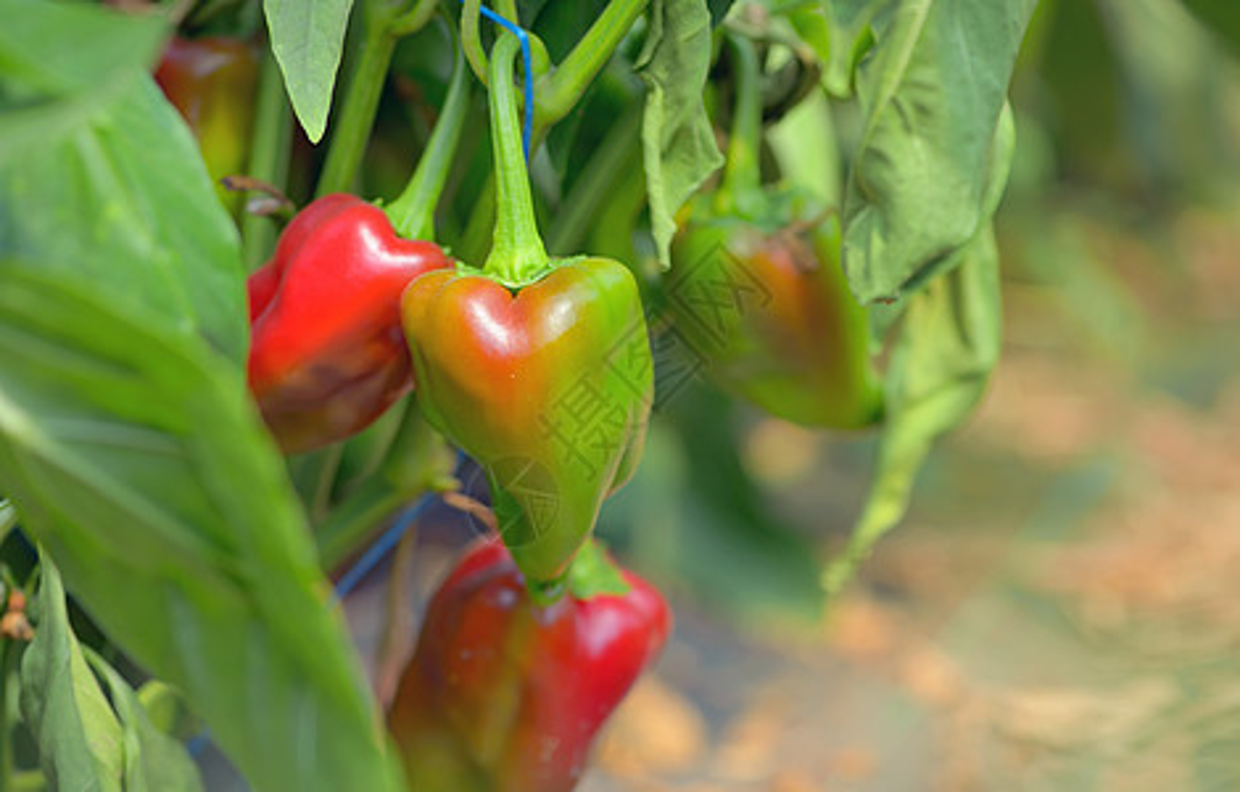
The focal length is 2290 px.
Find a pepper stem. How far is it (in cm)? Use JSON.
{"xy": [510, 178], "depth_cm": 61.9}
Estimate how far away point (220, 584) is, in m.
0.511
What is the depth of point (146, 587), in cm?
52.6
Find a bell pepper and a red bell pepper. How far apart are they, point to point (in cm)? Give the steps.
Bell pepper: pixel (534, 368), depth ≈ 60.6 cm
Red bell pepper: pixel (344, 299), depth ≈ 63.8 cm
Offset across the image ≈ 5.7 cm
Depth offset = 63.8 - 60.6 = 3.2 cm
Straight-line distance = sqrt(offset across the image^2 + depth offset^2) = sqrt(5.7^2 + 3.2^2) = 6.5 cm
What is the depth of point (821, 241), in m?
0.724
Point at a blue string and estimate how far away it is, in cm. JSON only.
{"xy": [381, 550], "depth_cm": 80.1}
